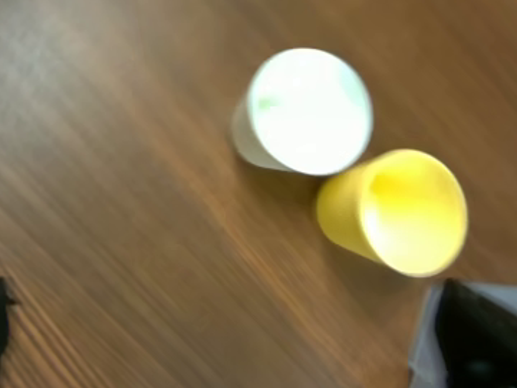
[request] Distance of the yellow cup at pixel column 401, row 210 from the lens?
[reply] Approximately 0.34 m.
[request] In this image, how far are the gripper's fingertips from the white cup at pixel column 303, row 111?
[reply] That's about 0.22 m.
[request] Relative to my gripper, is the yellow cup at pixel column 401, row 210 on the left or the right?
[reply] My answer: right.
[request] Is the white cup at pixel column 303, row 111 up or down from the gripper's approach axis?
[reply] Move down.
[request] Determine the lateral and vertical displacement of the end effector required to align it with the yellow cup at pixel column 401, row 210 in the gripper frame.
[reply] Shift 0.13 m right and 0.13 m down.
